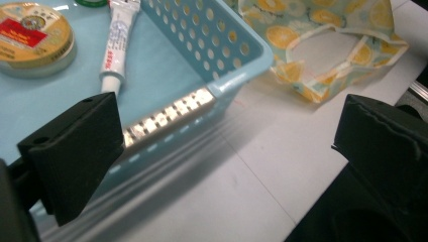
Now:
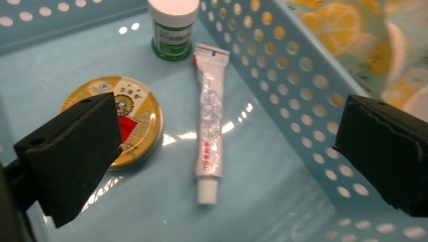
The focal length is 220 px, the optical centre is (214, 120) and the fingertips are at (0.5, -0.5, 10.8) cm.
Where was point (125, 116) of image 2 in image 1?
[37, 30]
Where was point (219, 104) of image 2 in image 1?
[125, 29]
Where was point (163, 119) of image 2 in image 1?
[74, 38]
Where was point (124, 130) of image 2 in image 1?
[35, 39]
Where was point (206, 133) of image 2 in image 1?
[111, 46]
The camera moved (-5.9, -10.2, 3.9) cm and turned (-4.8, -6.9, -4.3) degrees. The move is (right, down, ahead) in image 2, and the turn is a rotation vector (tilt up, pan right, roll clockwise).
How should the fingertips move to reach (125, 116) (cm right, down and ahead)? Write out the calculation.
In image 1: (37, 30)
Lens distortion: small
With the camera's turn undone = (37, 30) rotated by (4.8, 6.9, 4.3) degrees = (79, 5)
Parallax in y = 5 − 116 = -111 px
Pixels from centre = 5 − 120 = -115 px
Depth = (focal length × move down − pixels from centre × move ahead) / parallax = (220 × (-10.2) − (-115) × 3.9) / (-111) = (-2244 − (-448.5)) / (-111) = -1795.5 / (-111) = 16.2 cm
Right of the camera = (x − centre x) × depth / focal length = (125 − 214) × 16.2 / 220 = -6.6 cm
Down from the camera = (y − centre y) × depth / focal length = (116 − 120) × 16.2 / 220 = -0.3 cm
Offset = (right, down, depth) − fingertips = (-6.6, -0.3, 16.2) − (0.5, -0.5, 10.8) = (-7.1, 0.2, 5.4) cm
Would the fingertips close on that exact spot? no
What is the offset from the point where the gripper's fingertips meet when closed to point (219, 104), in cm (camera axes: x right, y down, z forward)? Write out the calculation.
In image 1: (125, 29)
Lens distortion: small
With the camera's turn undone = (125, 29) rotated by (4.8, 6.9, 4.3) degrees = (159, 5)
Parallax in y = 5 − 104 = -99 px
Pixels from centre = 5 − 120 = -115 px
Depth = (focal length × move down − pixels from centre × move ahead) / parallax = (220 × (-10.2) − (-115) × 3.9) / (-99) = (-2244 − (-448.5)) / (-99) = -1795.5 / (-99) = 18.1 cm
Right of the camera = (x − centre x) × depth / focal length = (219 − 214) × 18.1 / 220 = 0.4 cm
Down from the camera = (y − centre y) × depth / focal length = (104 − 120) × 18.1 / 220 = -1.3 cm
Offset = (right, down, depth) − fingertips = (0.4, -1.3, 18.1) − (0.5, -0.5, 10.8) = (-0.1, -0.8, 7.3) cm
Would the fingertips close on that exact spot? no
